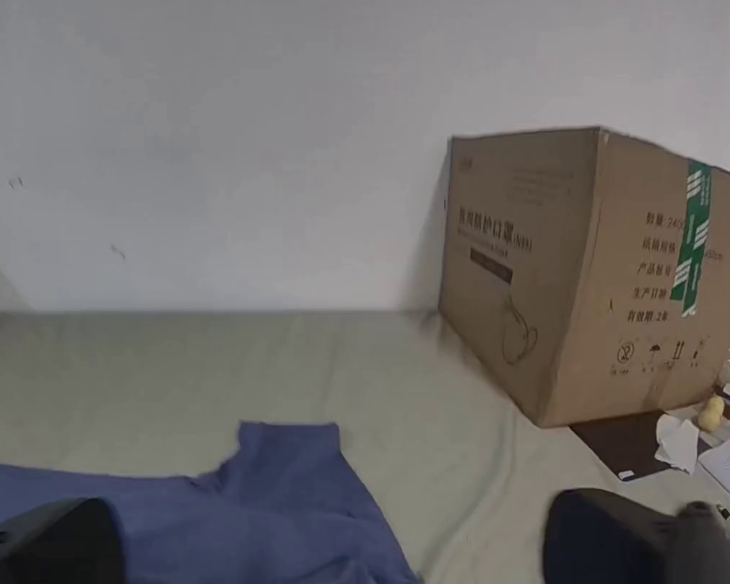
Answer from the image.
Query: If I'm looking through this camera, how far away is the spot at [131, 322]? Tell me briefly.
Result: Looks like 959 millimetres.
Query: At what distance from the camera does the spot at [115, 216] appear? Answer in a sentence.
Result: That's 983 millimetres.
Query: depth check: the spot at [507, 432] vs the spot at [500, 221], which is farther
Tell me briefly.
Result: Probably the spot at [500, 221].
